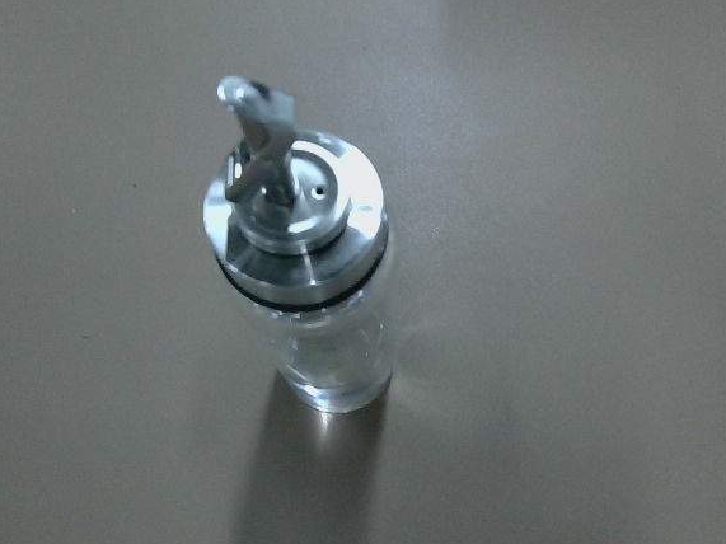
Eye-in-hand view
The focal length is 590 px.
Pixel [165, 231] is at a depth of 344 millimetres.
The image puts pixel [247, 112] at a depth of 123 millimetres.
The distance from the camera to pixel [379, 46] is 391 millimetres.
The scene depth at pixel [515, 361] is 311 millimetres.
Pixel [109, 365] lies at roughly 315 millimetres from the camera.
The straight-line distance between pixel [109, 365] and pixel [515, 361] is 217 millimetres.
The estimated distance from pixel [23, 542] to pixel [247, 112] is 269 millimetres.
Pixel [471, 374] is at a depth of 309 millimetres.
